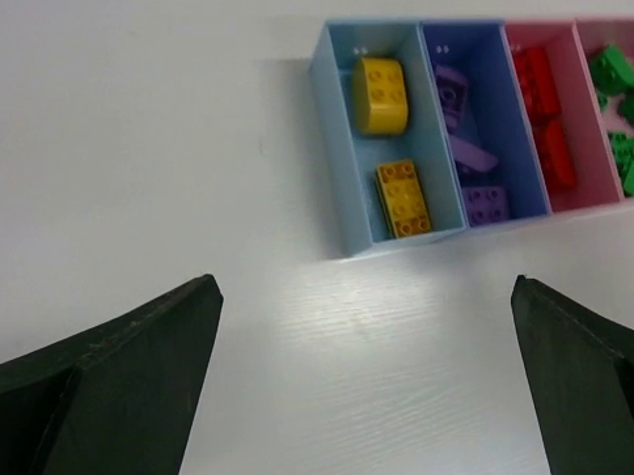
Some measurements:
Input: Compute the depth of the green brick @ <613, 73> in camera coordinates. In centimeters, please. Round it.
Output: 50 cm
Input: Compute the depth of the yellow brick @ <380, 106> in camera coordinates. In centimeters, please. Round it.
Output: 40 cm
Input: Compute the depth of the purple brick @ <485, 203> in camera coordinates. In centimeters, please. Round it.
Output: 41 cm
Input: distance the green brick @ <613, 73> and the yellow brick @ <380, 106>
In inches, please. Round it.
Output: 10 in
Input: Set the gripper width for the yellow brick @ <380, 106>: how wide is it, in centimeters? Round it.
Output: 4 cm
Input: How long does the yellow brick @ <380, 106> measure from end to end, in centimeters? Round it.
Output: 6 cm
